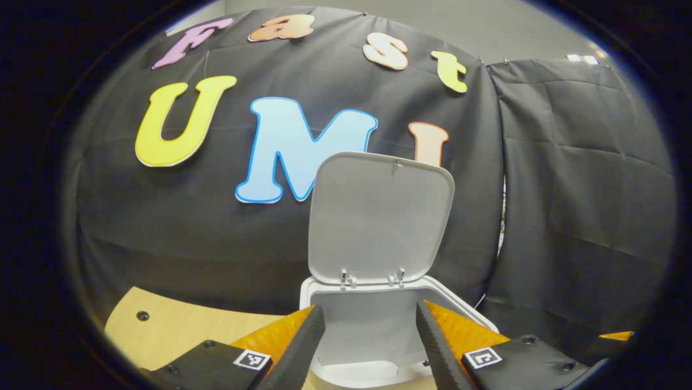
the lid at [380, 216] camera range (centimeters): 26.2
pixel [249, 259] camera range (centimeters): 50.0
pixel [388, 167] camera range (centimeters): 25.0
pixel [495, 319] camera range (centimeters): 53.3
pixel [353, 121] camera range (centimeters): 55.7
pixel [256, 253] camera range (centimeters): 50.3
